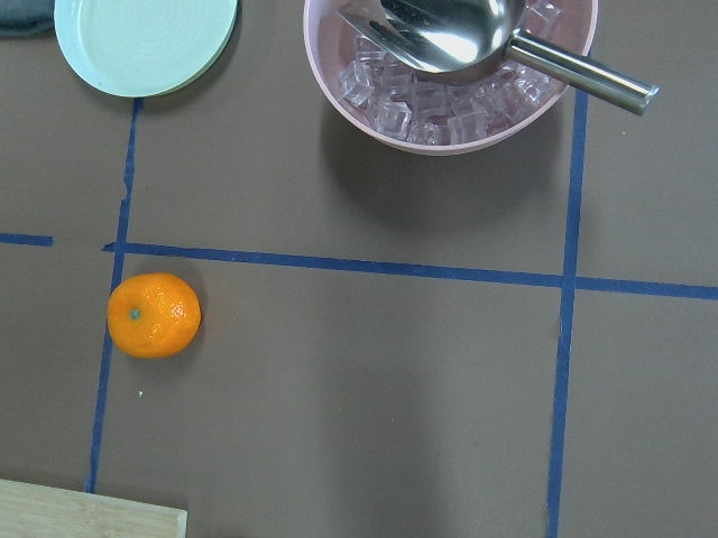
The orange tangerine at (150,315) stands 5.5 cm high.
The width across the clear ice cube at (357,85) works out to 3.0 cm.
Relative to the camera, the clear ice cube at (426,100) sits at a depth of 39.6 cm.
